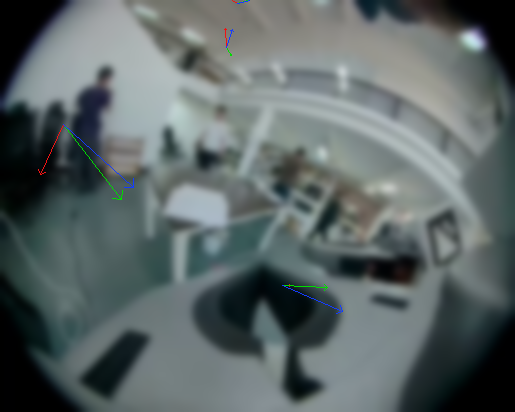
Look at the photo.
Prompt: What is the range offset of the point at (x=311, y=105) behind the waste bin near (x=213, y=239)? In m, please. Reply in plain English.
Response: Relative to the waste bin near (x=213, y=239), the point at (x=311, y=105) is further back by 0.88 metres.

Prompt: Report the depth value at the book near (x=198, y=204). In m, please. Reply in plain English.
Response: From the viewpoint of this photo, the book near (x=198, y=204) is 0.50 metres away.

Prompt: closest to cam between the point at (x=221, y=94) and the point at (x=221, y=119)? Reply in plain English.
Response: Looking at the point at (x=221, y=94) and the point at (x=221, y=119), what sits nearer the lens is the point at (x=221, y=119).

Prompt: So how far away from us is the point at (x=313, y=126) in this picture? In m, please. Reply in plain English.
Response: The point at (x=313, y=126) appears at a camera distance of 3.08 metres.

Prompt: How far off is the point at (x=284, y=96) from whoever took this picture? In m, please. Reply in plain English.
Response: In camera coordinates, the point at (x=284, y=96) has a depth of 2.21 metres.

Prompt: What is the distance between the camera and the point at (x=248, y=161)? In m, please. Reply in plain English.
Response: The point at (x=248, y=161) sits 2.99 metres from the camera.

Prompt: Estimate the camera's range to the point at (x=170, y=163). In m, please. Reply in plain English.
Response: The range from the camera to the point at (x=170, y=163) is 3.31 metres.

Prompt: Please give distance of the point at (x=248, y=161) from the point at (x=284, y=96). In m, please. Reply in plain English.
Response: The distance separating the point at (x=248, y=161) and the point at (x=284, y=96) is roughly 1.79 metres.

